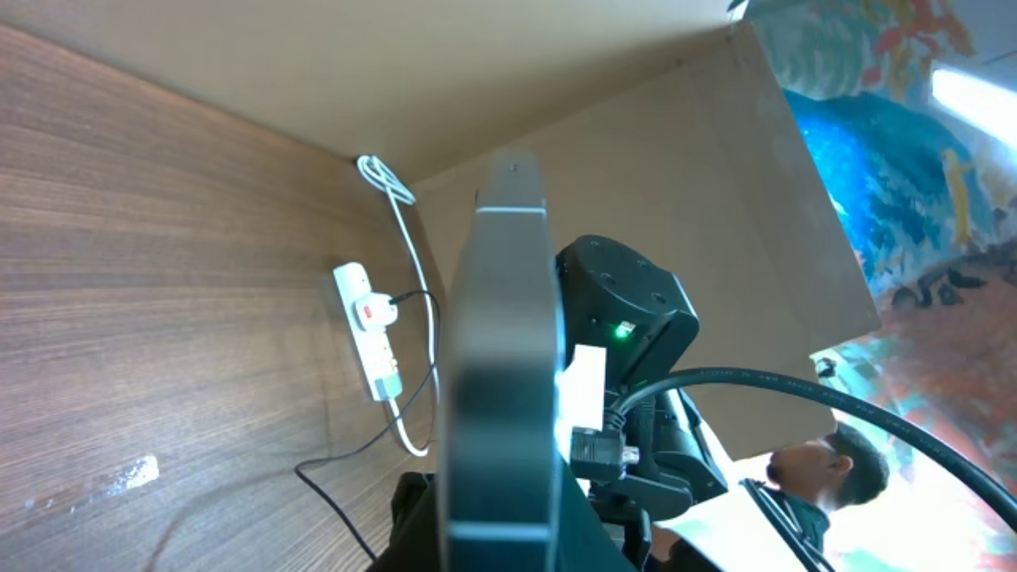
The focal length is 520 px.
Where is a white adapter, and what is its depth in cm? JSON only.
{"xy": [369, 309], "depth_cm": 71.2}
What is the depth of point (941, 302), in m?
2.086
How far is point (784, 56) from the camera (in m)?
2.236
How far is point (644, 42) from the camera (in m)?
0.891
